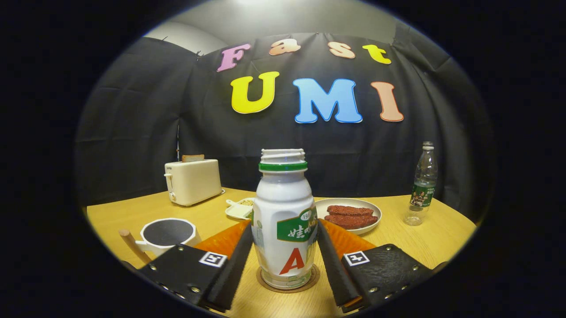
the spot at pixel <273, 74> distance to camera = 0.74 m
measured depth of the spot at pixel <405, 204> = 0.34 m
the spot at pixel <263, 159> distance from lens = 0.10 m
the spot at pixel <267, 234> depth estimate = 0.10 m
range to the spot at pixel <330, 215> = 0.28 m
